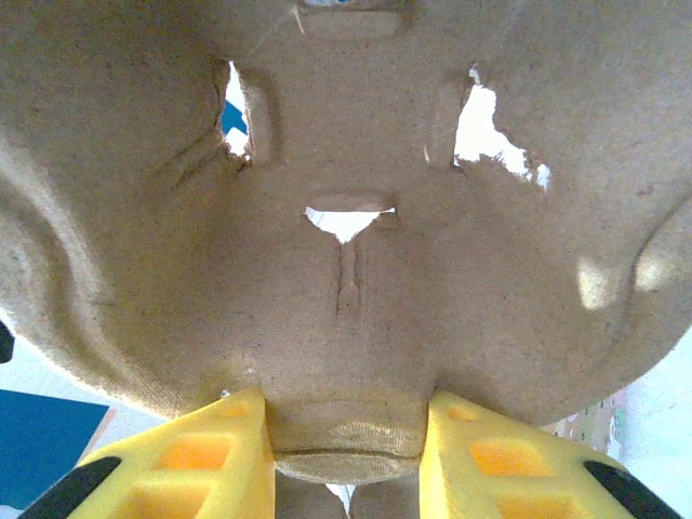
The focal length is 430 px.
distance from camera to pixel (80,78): 6 cm.
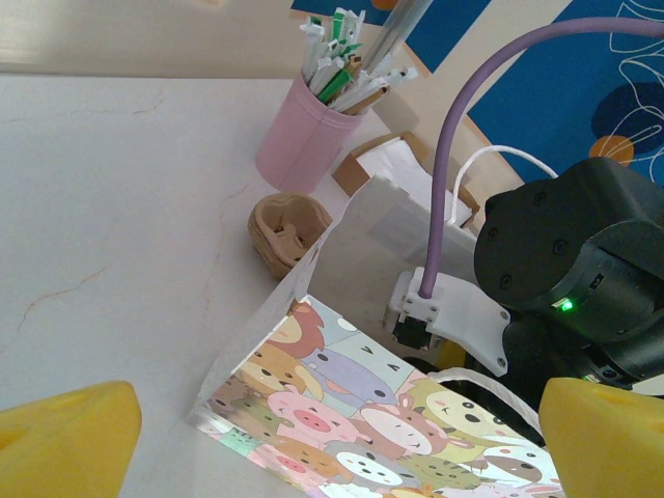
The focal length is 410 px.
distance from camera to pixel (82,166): 46 cm.
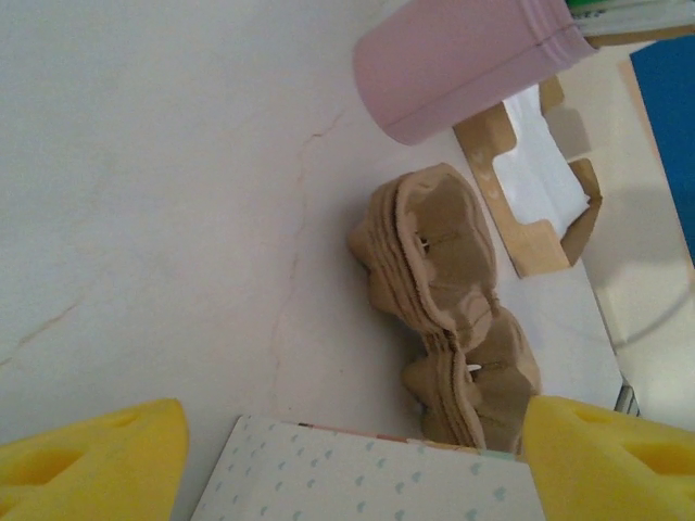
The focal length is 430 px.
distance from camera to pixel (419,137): 37 cm.
